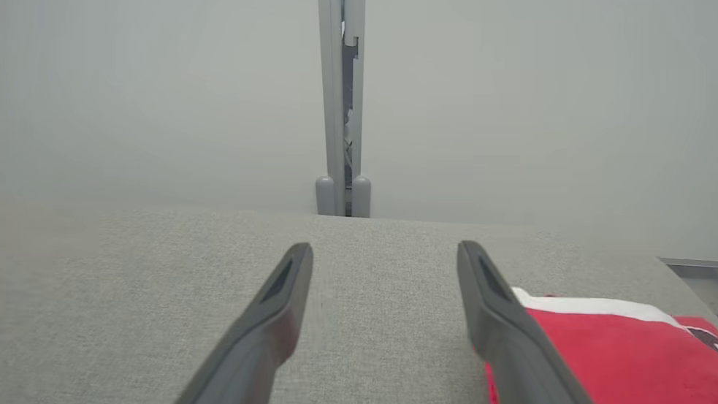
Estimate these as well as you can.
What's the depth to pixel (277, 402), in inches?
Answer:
Pixel (277, 402) sits about 9.0 in away.
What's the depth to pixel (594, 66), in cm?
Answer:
Its depth is about 57.2 cm.
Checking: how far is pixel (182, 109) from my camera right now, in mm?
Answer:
Estimated at 663 mm.
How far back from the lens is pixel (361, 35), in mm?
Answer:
Around 579 mm.
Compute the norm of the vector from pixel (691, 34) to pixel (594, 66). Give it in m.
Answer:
~0.153 m
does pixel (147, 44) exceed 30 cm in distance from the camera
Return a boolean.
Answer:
true
